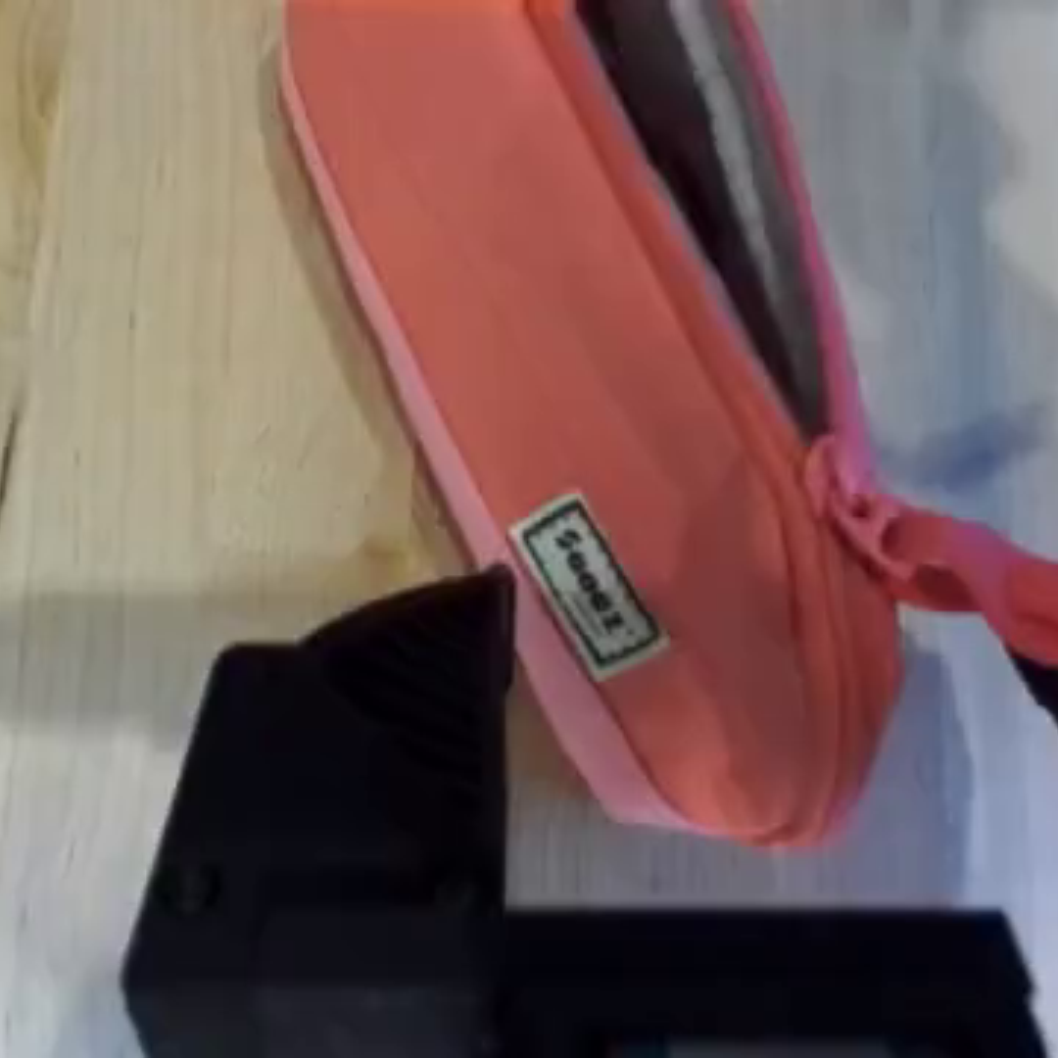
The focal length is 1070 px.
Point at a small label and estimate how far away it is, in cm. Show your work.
Position in the image: (618, 636)
Opposite edges: (542, 512), (634, 665)
Span in pixels = √((634 − 542)² + (665 − 512)²) = 179 px
True span ≈ 3.5 cm
Depth = focal length × true span ÷ span in pixels = 1070 × 3.5 ÷ 179 = 20.9 cm
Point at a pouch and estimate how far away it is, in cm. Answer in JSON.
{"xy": [592, 274], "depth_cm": 20.5}
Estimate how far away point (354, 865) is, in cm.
11.8
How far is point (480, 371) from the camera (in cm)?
21.2
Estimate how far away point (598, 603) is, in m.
0.209
